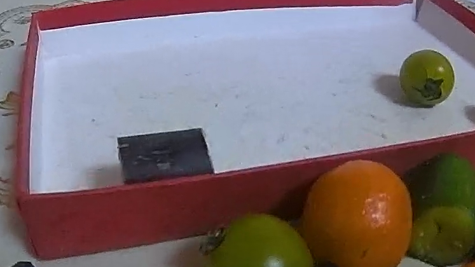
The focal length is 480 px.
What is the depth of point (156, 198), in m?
0.162
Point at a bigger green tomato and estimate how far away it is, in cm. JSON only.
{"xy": [259, 266], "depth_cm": 13.9}
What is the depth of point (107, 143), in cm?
23.0
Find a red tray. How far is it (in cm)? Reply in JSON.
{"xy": [189, 205], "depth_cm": 16.8}
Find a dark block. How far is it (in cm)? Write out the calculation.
Pixel: (165, 154)
Endpoints: (118, 161), (208, 150)
Size in the image = sqrt((208 - 118)^2 + (161 - 150)^2) = 91 px
Real size ≈ 3.3 cm
Depth = focal length * real size / size in the image = 480 * 3.3 / 91 = 17.4 cm
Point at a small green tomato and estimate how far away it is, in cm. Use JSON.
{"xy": [428, 78], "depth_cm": 24.0}
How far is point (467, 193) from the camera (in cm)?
15.5
